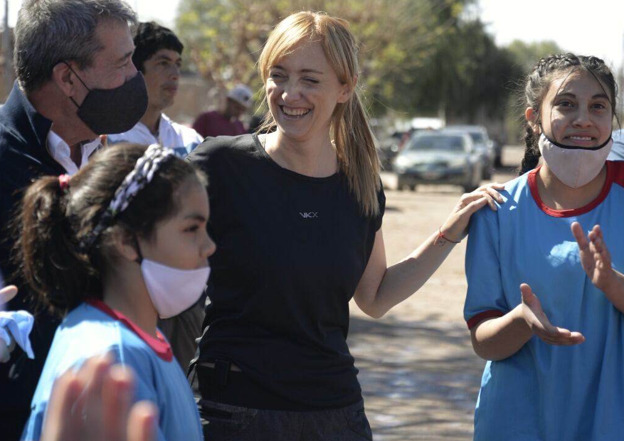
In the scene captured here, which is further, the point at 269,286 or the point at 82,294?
the point at 269,286

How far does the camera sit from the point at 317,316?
326cm

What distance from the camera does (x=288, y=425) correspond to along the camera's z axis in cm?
320

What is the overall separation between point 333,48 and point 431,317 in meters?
8.06

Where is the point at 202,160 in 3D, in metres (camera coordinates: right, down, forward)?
(-0.37, -0.20, 3.36)

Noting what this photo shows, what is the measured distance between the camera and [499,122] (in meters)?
70.9

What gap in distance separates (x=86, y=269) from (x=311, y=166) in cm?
118

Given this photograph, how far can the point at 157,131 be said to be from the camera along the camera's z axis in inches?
236

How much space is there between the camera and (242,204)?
3.28 meters

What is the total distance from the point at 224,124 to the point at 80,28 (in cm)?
611

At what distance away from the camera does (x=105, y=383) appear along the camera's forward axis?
1.56 metres

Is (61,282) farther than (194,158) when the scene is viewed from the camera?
No

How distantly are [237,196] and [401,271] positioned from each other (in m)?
0.73

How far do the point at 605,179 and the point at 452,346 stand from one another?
657 centimetres

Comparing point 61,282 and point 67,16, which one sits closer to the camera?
point 61,282

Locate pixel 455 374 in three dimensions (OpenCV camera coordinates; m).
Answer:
(1.24, 1.33, 8.60)

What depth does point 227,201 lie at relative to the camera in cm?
330

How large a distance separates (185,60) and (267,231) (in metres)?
31.0

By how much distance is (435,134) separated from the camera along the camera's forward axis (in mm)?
28914

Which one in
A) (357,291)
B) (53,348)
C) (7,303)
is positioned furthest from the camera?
(357,291)

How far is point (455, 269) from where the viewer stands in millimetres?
14837

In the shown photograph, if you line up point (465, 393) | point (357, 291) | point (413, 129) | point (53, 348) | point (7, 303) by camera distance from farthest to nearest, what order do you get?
point (413, 129)
point (465, 393)
point (357, 291)
point (7, 303)
point (53, 348)

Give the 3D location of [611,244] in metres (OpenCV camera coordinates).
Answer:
(0.95, 0.08, 3.16)
